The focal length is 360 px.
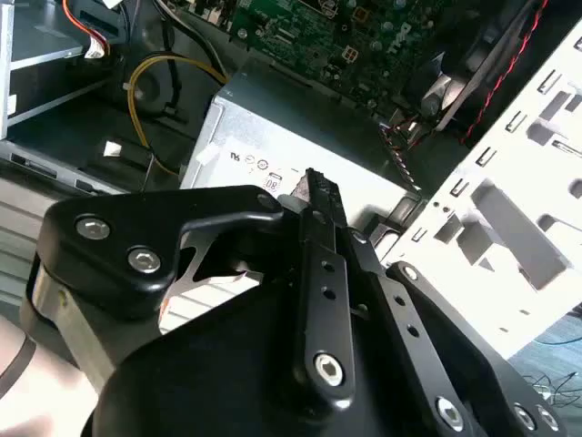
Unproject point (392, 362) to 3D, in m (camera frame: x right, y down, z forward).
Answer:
(0.022, 0.032, 0.078)

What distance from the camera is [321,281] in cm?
8.7

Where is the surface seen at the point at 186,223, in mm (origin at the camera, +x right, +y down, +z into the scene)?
(-26, 2, 92)

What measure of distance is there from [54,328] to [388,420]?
0.079 meters

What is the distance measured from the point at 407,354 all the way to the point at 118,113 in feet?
1.124

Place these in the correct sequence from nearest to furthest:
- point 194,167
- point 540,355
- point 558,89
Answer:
point 558,89, point 194,167, point 540,355

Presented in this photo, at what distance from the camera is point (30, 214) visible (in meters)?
0.232

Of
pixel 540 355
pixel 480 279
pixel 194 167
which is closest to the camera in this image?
pixel 194 167

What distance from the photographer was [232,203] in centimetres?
10.8

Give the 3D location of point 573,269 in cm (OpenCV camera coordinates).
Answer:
(21.4, 4.1, 26.8)

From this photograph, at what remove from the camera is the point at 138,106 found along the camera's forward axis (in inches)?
14.03

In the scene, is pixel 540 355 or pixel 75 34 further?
pixel 540 355

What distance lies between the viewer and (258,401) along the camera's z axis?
62 millimetres

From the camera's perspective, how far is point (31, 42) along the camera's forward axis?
23.3 centimetres

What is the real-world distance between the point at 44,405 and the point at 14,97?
0.331m

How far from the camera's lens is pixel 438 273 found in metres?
0.457

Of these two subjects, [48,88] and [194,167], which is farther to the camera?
[48,88]

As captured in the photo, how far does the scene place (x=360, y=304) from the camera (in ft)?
0.336

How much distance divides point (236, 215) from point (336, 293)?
0.121 ft

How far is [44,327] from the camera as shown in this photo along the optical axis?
0.284 feet

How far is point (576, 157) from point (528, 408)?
0.384 m

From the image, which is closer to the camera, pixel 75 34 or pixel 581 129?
pixel 75 34

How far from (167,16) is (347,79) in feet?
0.540
